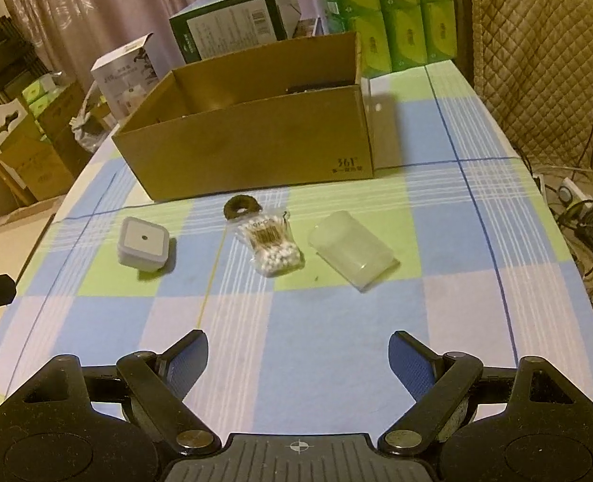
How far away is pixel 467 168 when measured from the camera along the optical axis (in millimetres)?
410

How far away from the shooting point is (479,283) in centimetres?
30.3

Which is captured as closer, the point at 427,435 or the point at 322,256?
the point at 427,435

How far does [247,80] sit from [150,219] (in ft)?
0.934

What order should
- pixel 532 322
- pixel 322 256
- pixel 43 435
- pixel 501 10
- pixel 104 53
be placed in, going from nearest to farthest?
pixel 43 435 → pixel 532 322 → pixel 322 256 → pixel 501 10 → pixel 104 53

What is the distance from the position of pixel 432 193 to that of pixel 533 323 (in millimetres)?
194

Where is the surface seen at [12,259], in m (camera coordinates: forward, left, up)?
(1.063, 1.108, -0.061)

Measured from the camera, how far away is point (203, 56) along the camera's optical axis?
0.603 metres

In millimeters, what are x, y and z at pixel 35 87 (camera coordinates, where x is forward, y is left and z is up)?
(1183, 1181, 706)

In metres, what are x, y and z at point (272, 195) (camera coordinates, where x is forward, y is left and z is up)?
(0.461, 0.031, 0.059)

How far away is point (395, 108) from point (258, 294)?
37.9 cm

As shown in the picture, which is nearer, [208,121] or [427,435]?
[427,435]

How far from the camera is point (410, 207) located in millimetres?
391

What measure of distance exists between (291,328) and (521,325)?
0.695ft

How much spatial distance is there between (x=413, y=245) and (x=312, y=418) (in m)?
0.197

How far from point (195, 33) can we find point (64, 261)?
46.4 cm

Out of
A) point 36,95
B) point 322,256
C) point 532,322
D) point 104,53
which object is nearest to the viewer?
point 532,322

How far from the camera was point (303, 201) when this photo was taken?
44.1 centimetres

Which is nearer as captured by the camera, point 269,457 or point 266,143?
point 269,457

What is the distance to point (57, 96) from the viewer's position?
1.136 m

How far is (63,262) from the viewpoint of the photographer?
0.488m

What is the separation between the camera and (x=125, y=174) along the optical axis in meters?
0.613

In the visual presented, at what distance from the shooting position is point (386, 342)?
292 mm
